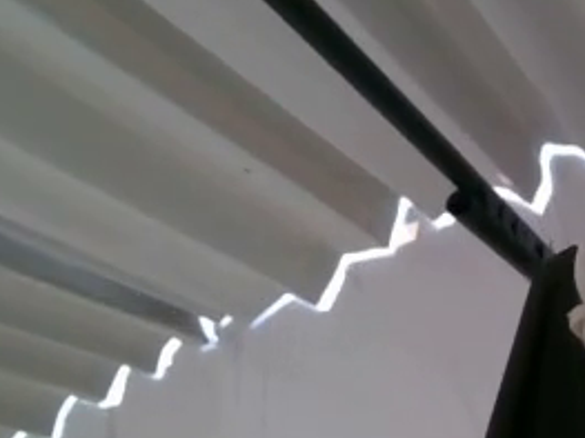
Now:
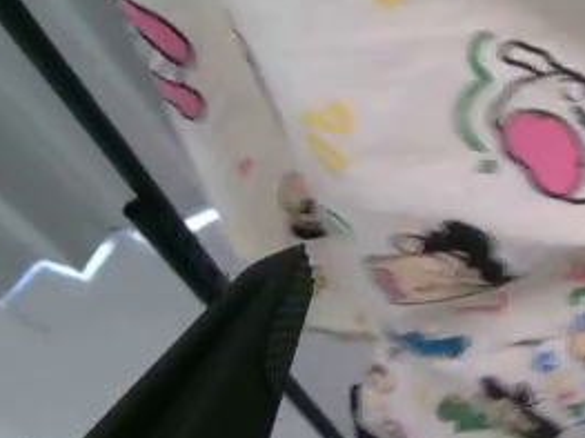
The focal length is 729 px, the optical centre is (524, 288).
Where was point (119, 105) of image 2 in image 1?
[387, 59]
